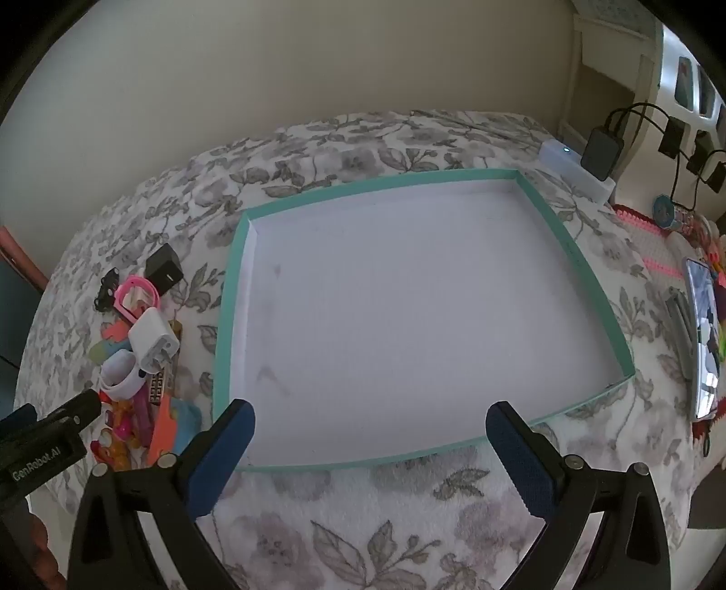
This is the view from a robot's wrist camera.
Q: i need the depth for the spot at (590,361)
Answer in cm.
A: 16.5
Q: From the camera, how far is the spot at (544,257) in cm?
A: 21.3
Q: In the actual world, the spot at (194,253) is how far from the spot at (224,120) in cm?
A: 36.4
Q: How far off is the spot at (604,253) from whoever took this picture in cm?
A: 21.1
